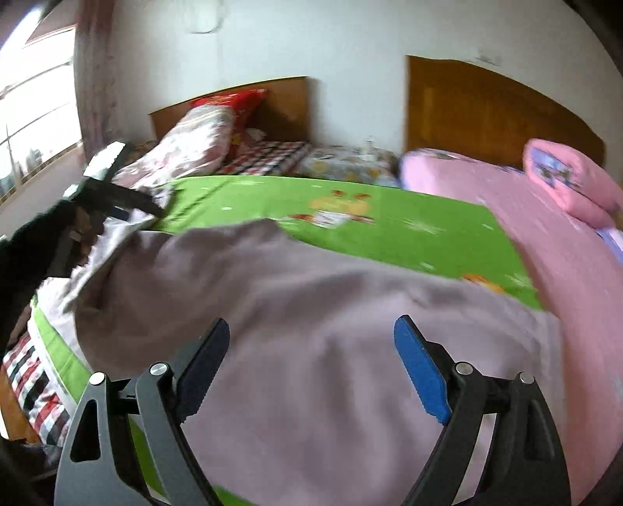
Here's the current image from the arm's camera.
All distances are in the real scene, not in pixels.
The Euclidean distance from the spot at (479, 179) to the spot at (287, 420) measures 105.3 centimeters.
The Euclidean distance from the spot at (481, 301) to the spot at (275, 299) measures 20.7 centimeters.
The Euclidean distance from the spot at (157, 158) to the spot at (117, 293) measures 144.9 centimeters.
